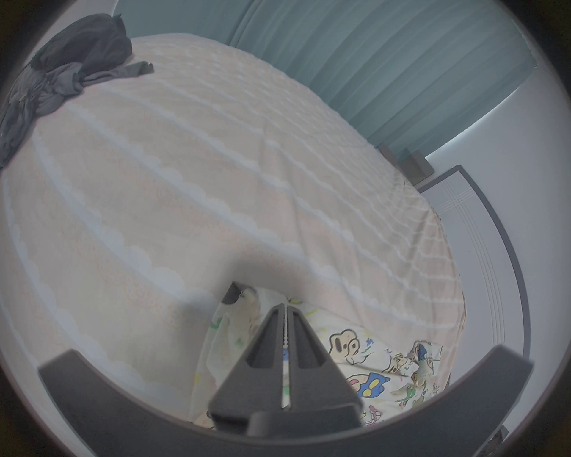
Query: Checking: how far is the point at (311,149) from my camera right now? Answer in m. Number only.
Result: 0.295
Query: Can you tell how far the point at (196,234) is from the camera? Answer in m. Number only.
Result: 0.117
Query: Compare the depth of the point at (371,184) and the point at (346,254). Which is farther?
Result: point at (371,184)
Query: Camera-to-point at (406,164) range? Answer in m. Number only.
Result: 1.052
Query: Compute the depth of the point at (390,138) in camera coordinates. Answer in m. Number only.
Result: 1.025
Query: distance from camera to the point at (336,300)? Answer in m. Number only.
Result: 0.161
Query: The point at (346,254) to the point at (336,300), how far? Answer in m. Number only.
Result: 0.070
